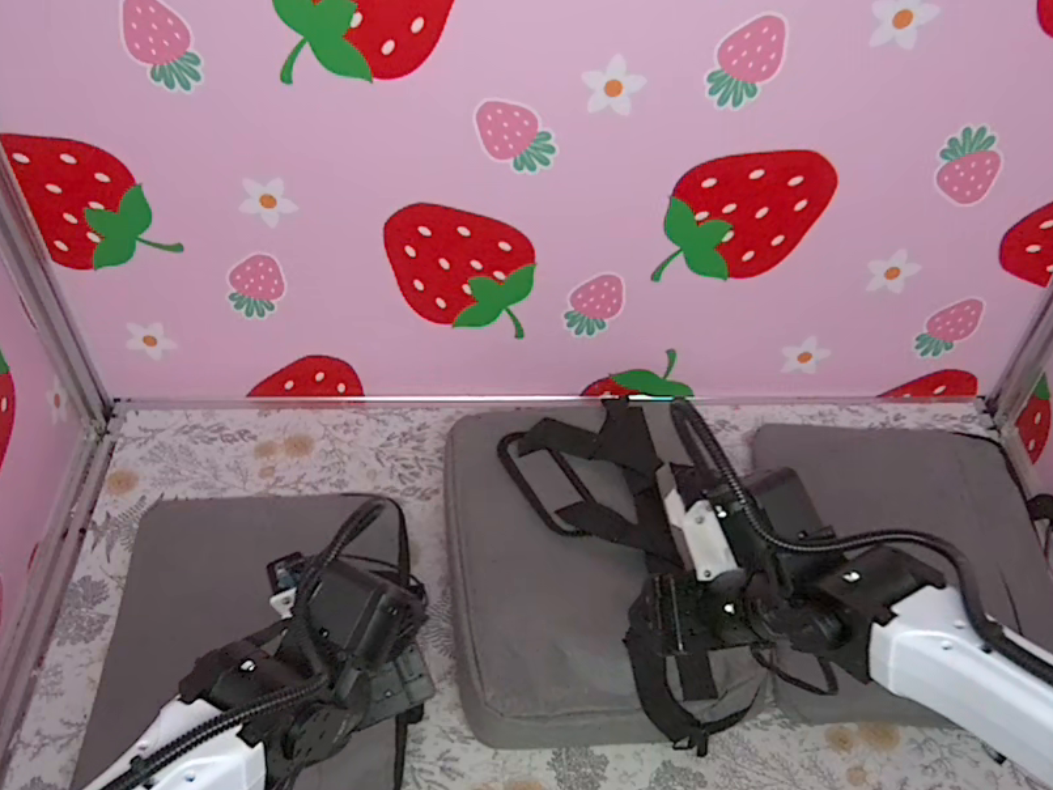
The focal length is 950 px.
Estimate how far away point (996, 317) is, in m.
1.172
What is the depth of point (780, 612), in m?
0.652
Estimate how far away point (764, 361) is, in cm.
122.9
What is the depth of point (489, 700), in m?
0.887
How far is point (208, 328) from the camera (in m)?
1.186
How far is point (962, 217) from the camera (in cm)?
106.7
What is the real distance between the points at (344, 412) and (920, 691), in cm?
84.5
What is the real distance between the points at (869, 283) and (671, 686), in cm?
57.1
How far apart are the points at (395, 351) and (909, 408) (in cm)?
67.0
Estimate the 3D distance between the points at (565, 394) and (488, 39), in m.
0.489
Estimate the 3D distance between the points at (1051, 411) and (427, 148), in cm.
82.9
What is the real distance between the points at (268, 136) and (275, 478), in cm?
39.3
